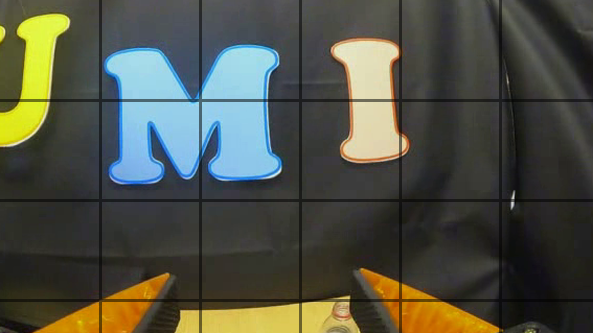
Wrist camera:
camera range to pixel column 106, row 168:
577 millimetres
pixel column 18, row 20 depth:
464 millimetres
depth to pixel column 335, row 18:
657 millimetres
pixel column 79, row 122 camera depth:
548 millimetres
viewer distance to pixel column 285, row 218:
684 millimetres
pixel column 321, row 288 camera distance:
740 millimetres
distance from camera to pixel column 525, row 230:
705 millimetres
